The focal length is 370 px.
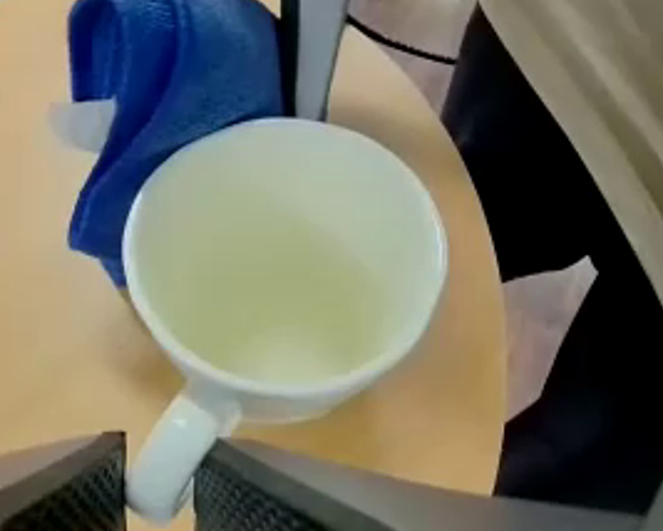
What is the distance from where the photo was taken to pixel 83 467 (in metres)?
0.069

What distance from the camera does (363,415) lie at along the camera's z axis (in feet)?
0.558

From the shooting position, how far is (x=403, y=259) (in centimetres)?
13.7

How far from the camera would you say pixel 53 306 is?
0.527ft

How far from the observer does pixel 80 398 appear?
5.63 inches

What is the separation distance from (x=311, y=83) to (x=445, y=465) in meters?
0.169

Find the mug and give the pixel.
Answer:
(281,259)

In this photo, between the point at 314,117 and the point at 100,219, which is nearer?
the point at 100,219

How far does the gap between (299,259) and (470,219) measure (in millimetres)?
136

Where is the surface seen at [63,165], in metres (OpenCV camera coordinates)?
(-0.181, -0.074, 0.209)

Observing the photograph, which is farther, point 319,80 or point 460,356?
point 460,356

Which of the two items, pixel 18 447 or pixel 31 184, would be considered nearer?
pixel 18 447

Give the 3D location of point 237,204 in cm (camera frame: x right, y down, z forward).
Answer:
(-3.2, -2.2, 13.0)

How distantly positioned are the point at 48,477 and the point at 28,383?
121mm

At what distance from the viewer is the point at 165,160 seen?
10.6 centimetres

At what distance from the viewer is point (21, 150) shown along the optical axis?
211mm

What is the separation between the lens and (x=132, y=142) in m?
0.098

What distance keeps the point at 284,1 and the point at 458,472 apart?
21.0cm
